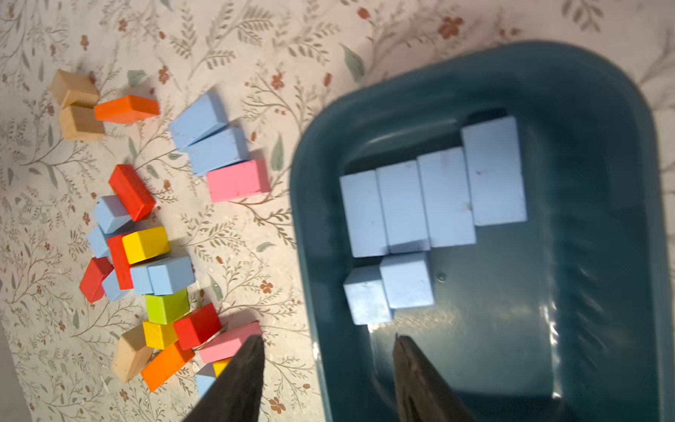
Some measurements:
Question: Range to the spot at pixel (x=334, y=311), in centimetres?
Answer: 18.0 cm

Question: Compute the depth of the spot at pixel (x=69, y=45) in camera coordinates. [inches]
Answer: 12.2 in

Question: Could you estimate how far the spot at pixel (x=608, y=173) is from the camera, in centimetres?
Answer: 12.3 cm

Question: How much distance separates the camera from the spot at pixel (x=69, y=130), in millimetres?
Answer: 284 mm

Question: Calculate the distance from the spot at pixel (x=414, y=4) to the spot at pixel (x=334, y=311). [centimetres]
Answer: 21.0 cm

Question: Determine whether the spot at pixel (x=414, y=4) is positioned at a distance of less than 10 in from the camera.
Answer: Yep

